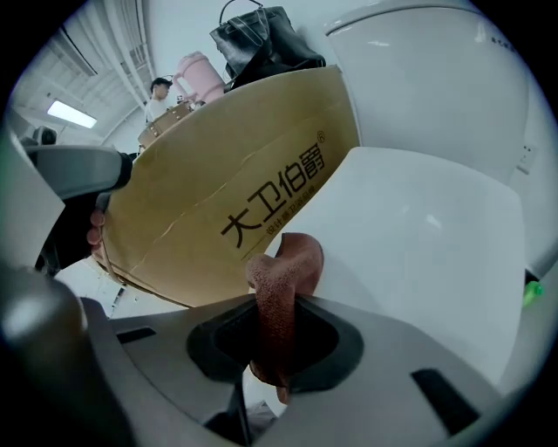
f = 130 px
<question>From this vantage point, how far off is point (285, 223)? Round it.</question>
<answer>Around 0.36 meters.</answer>
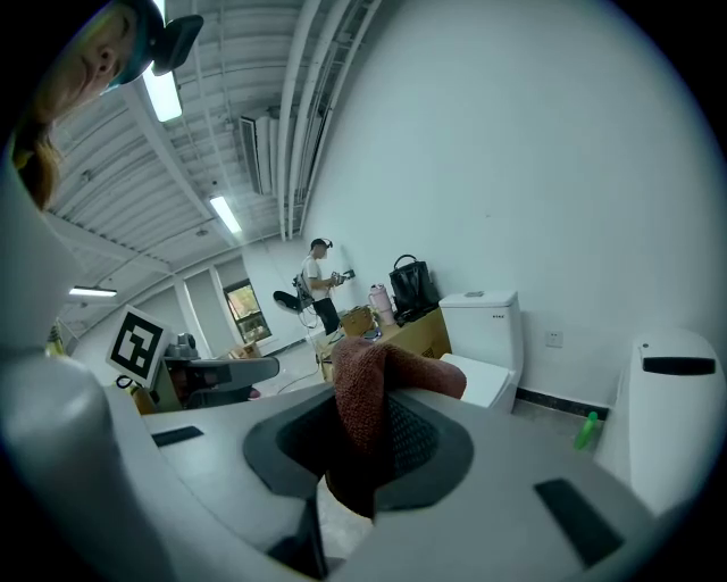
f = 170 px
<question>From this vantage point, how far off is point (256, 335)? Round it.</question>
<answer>Around 3.55 meters.</answer>
